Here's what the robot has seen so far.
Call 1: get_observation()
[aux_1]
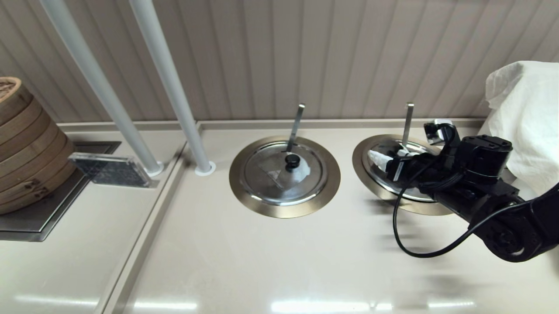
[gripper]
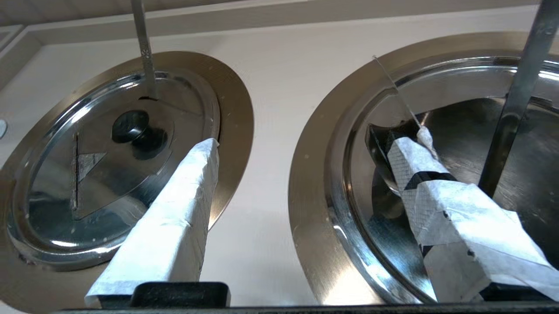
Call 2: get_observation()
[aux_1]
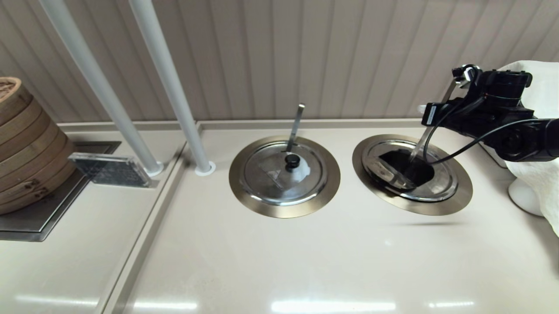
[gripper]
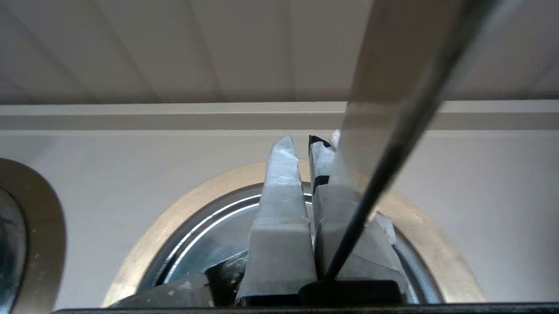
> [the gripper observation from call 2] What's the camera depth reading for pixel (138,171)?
297 mm
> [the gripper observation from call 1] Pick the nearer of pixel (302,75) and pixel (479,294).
Pixel (479,294)
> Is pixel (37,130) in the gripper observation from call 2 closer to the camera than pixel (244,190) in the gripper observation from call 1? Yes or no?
No
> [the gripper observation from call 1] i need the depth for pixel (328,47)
316 mm
